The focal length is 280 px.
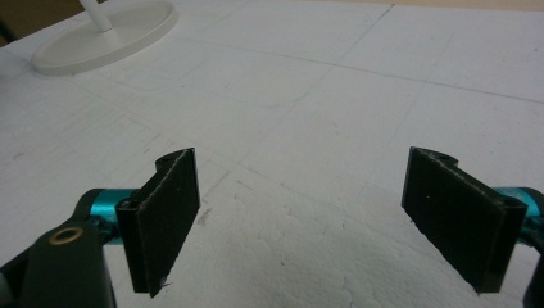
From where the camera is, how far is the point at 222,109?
22.0 centimetres

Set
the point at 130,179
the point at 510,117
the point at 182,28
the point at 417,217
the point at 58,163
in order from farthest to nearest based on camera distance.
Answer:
the point at 182,28
the point at 58,163
the point at 130,179
the point at 510,117
the point at 417,217

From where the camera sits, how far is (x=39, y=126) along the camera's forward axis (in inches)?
10.48

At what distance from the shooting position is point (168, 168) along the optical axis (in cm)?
8.4

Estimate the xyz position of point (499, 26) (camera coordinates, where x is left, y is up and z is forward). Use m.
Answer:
(-0.184, 0.103, 0.224)

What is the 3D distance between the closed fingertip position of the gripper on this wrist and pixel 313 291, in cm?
5.1

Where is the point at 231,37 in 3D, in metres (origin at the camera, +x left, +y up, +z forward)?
(0.046, 0.133, 0.319)

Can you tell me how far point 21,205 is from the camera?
19.0cm

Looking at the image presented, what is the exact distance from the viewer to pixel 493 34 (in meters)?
0.218

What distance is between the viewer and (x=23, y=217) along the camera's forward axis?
0.181 metres

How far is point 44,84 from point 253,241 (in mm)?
362

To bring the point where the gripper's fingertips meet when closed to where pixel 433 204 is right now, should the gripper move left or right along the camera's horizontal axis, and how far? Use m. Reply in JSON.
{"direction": "right", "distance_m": 0.038}

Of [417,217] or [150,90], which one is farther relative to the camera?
[150,90]

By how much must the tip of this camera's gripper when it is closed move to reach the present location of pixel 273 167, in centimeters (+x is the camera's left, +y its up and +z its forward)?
(0.7, -0.2, 5.4)

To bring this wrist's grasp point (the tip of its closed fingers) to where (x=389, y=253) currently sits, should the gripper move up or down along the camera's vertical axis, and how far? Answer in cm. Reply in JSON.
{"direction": "down", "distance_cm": 3.6}

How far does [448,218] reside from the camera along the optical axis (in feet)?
0.241

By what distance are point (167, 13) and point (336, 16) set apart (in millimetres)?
250

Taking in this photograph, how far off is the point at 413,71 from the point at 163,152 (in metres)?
0.191

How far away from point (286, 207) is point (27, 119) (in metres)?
0.294

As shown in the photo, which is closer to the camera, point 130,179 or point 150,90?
point 130,179

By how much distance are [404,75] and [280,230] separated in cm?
14.9

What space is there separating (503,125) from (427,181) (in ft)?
0.366

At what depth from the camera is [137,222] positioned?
0.064 meters

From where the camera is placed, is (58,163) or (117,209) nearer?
(117,209)

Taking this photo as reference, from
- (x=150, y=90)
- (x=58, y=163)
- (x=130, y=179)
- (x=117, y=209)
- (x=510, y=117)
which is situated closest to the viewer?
(x=117, y=209)

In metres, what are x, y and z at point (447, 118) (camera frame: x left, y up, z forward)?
(-0.105, 0.021, 0.166)

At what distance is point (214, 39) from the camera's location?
0.328m
